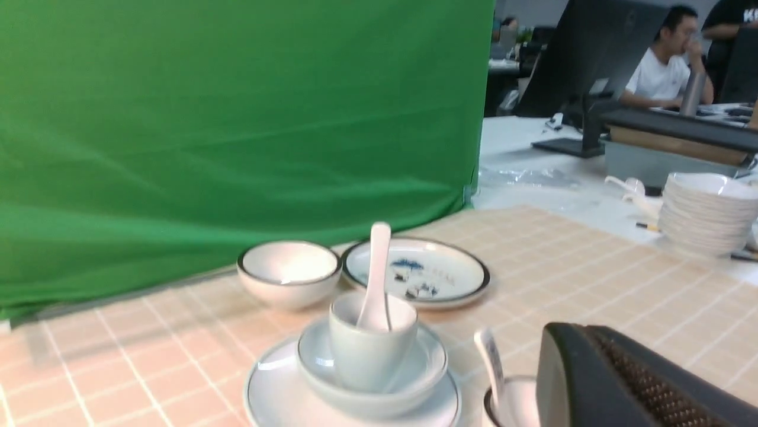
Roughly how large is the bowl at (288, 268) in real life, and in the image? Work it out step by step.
Actual size ≈ 10.4 cm
Opposite edges: (238, 275), (339, 275)
Size in pixels = 339 − 238 = 101 px
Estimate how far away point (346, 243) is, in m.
0.784
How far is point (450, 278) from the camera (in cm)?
69.3
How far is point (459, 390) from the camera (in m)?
0.460
